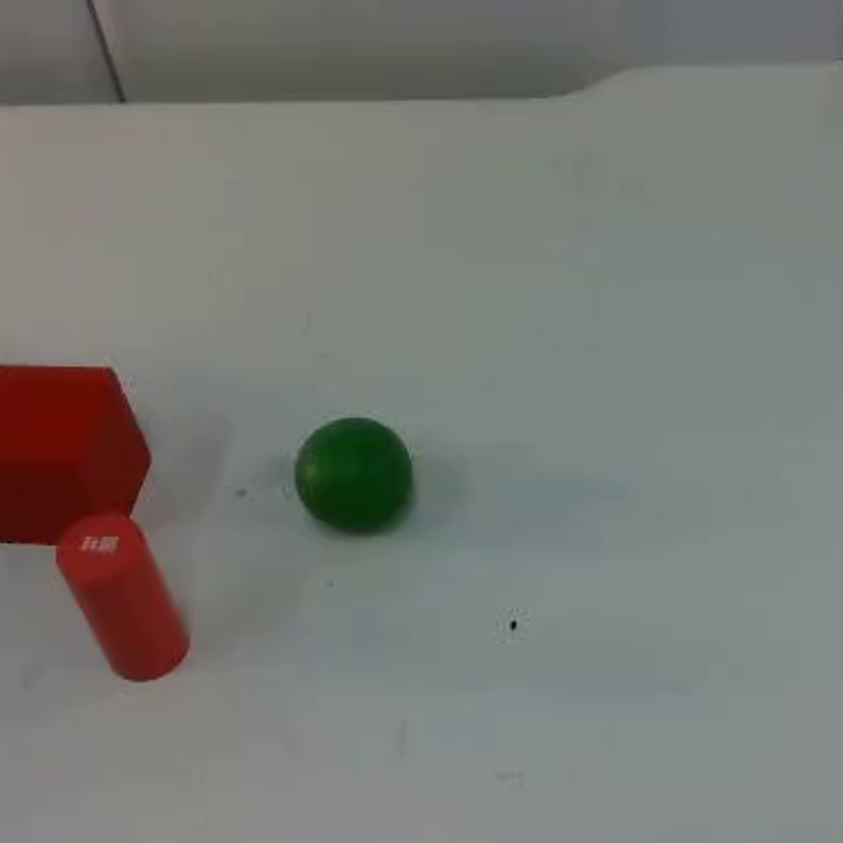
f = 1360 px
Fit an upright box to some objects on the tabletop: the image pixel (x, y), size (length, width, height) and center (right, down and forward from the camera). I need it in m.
red cylinder: [106, 562], [0.027, 0.025, 0.060], [-0.099, 0.065, 0.475] m
green ball: [352, 475], [0.041, 0.030, 0.039], [-0.023, 0.026, 0.518] m

